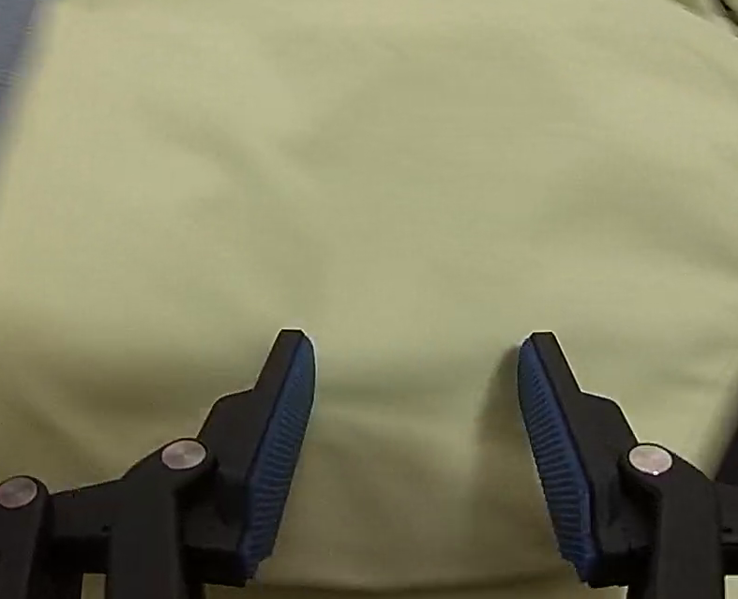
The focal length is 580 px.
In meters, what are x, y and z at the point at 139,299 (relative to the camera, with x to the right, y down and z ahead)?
(-0.046, 0.001, 0.111)

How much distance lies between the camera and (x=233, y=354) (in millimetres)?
110

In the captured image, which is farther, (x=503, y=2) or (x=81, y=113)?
(x=503, y=2)

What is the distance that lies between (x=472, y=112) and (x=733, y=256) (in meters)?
0.08

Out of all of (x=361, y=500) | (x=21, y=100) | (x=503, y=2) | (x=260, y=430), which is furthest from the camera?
(x=503, y=2)

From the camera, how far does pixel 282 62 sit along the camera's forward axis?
0.14 meters

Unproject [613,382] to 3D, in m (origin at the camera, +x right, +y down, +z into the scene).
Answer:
(0.053, 0.020, 0.118)

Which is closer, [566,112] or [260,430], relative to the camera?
[260,430]

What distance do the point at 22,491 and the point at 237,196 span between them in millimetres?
78

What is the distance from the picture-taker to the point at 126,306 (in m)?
0.11

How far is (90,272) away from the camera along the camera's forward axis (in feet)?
0.37

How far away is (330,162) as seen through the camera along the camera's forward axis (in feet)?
0.43

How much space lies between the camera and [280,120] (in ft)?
0.44

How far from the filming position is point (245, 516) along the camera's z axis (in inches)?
2.89

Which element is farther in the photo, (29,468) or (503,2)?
(503,2)

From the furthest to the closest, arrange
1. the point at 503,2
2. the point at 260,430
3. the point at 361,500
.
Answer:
1. the point at 503,2
2. the point at 361,500
3. the point at 260,430

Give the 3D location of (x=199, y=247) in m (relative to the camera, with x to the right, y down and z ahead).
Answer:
(-0.036, -0.010, 0.117)

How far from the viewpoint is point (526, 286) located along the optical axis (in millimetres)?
123

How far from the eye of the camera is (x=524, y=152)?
13.5 cm

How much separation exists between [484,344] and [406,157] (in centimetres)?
4.8

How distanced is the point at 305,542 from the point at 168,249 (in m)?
0.07

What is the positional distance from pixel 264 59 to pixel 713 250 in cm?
13.1

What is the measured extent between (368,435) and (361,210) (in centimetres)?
4.9
